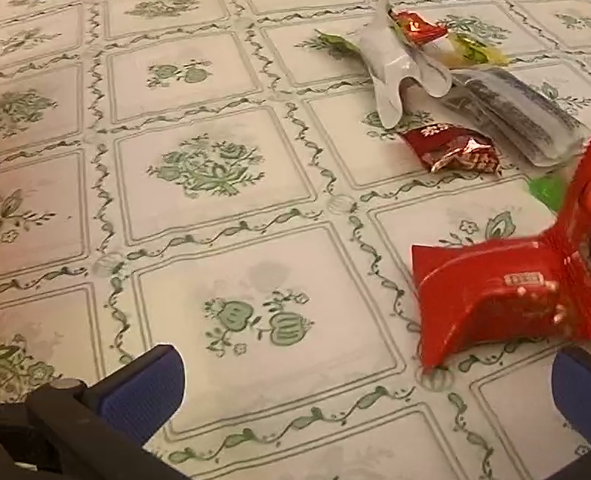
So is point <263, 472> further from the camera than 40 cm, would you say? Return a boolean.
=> False
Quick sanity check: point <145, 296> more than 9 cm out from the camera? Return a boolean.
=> True
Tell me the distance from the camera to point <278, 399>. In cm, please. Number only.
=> 18.2
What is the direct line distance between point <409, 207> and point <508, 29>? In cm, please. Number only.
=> 21.0
